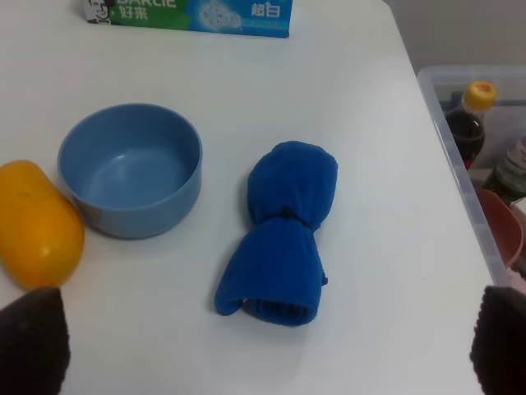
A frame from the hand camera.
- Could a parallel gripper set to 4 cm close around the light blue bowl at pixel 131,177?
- nope
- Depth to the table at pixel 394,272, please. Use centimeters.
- around 42.2 cm
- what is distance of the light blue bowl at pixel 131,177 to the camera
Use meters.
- around 0.457 m
